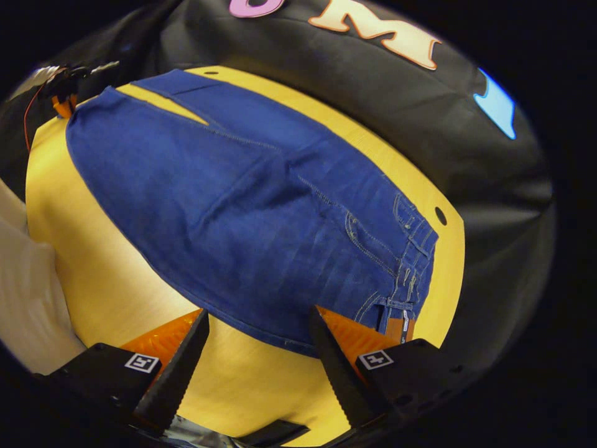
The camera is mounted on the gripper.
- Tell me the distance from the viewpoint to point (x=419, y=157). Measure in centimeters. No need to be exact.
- Somewhere near 47 centimeters.
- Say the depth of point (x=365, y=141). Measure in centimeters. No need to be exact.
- 44 centimeters.
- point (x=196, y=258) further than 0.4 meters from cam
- No
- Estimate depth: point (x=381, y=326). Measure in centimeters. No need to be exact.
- 20 centimeters or so.
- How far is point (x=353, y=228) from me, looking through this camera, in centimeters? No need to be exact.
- 25 centimeters, roughly.
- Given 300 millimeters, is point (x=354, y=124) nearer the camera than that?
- No
